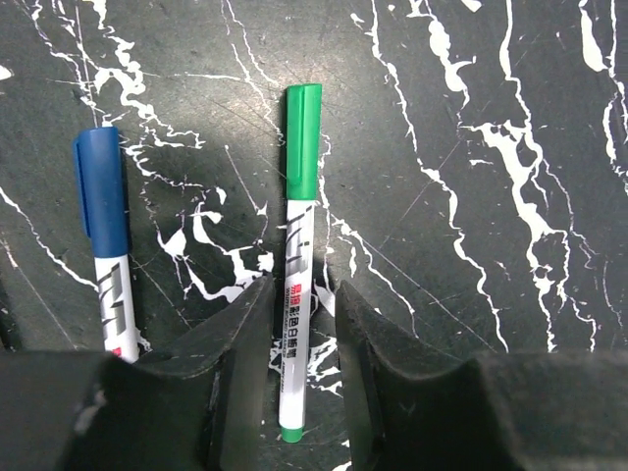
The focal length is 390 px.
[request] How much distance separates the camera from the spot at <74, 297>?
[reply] Close to 13.4 cm.
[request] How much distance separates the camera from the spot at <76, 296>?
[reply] Close to 13.4 cm.
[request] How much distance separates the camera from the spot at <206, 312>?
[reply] Close to 14.7 cm.
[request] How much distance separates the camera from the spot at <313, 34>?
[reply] Close to 13.7 cm.
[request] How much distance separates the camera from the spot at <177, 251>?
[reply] Close to 14.0 cm.
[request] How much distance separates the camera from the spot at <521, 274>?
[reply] Close to 18.1 cm.
